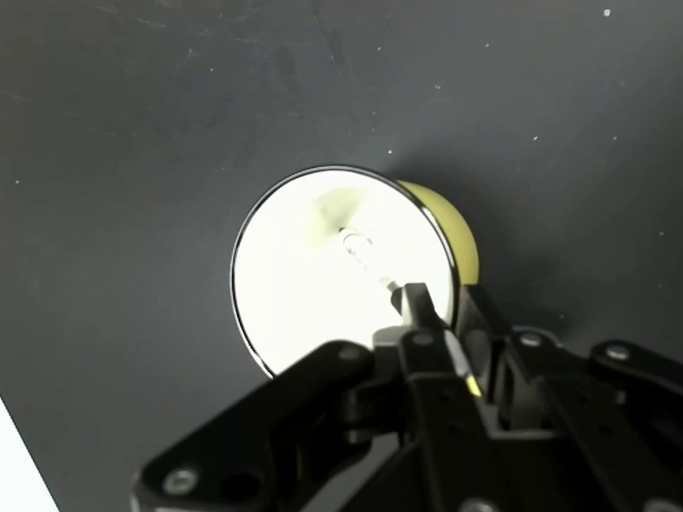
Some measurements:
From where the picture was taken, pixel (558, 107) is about 0.241 m away.
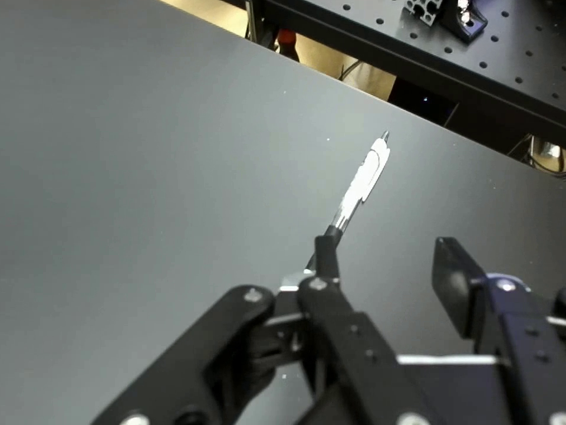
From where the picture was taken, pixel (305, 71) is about 0.342 m away.
